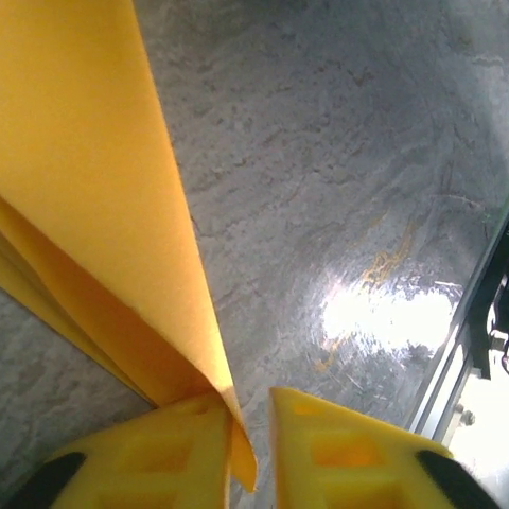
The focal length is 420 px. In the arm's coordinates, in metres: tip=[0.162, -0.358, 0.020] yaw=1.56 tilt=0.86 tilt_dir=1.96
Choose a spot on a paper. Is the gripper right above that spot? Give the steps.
Paper: pixel (35, 98)
Spot straight below the gripper: (247, 411)
Gap right in the picture: about -0.040 m
Gap up in the picture: about 0.063 m
Picture right, in the arm's axes = (cos(yaw), sin(yaw)) = (cos(1.56), sin(1.56)) = (0.011, 1.000)
Picture up, in the arm's axes = (-sin(yaw), cos(yaw)) = (-1.000, 0.011)
Move = gap right * picture right + gap up * picture up = -0.040 * (0.011, 1.000) + 0.063 * (-1.000, 0.011) = (-0.063, -0.039) m
Target = tip + move = (0.162, -0.358) + (-0.063, -0.039) = (0.099, -0.397) m
Length of the move = sqrt((-0.063)^2 + (-0.039)^2) = 0.074 m
Lined up (within 0.02 m)? 0.074 >= 0.02, so no
